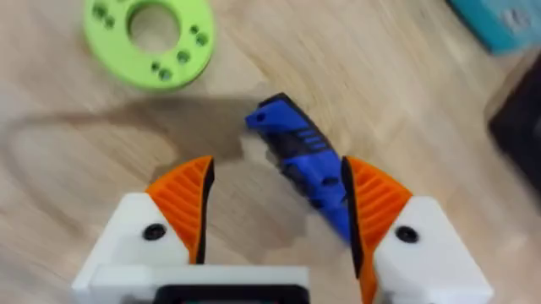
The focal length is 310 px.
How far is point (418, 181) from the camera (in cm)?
35.9
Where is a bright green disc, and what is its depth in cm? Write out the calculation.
Pixel: (164, 71)
Edges: (90, 44), (213, 44)
Apparent size = 213 - 90 = 123 px
Real size ≈ 8.3 cm
Depth = focal length * real size / apparent size = 310 * 8.3 / 123 = 20.9 cm
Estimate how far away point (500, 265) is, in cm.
42.9
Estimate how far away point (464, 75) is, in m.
0.36
